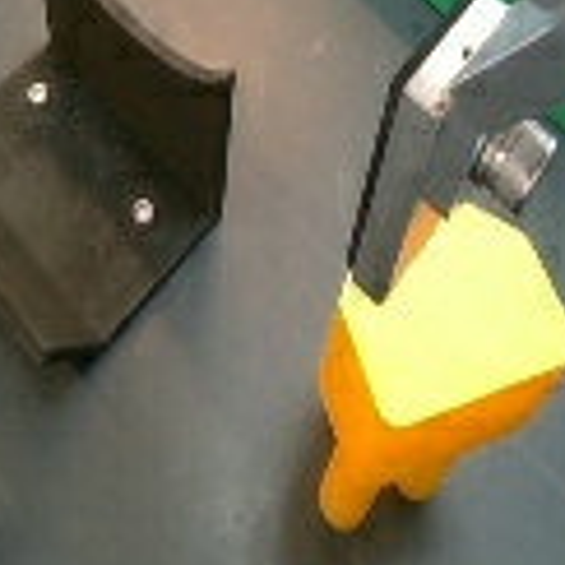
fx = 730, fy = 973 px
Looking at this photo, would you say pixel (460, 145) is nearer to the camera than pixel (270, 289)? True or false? True
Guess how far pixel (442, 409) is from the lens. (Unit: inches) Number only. 8.1
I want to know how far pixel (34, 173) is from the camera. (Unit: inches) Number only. 12.9
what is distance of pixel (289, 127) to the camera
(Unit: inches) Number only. 14.5
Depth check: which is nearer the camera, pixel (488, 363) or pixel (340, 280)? pixel (488, 363)
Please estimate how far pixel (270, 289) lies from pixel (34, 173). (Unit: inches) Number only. 4.7
